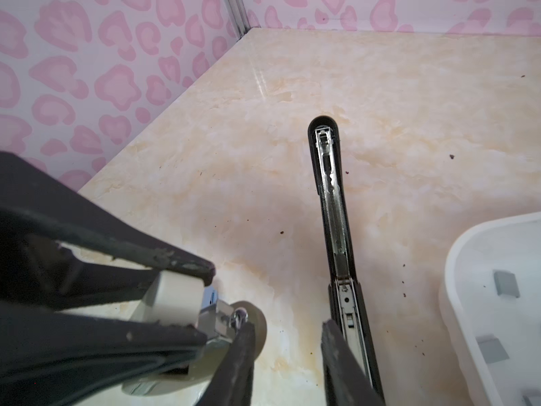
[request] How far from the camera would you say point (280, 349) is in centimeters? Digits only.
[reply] 21.9
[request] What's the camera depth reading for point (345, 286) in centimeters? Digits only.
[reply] 20.2
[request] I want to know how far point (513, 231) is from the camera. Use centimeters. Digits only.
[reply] 15.6
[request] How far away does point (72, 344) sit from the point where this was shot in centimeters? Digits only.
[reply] 5.9
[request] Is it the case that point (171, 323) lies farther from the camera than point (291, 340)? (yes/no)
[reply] No
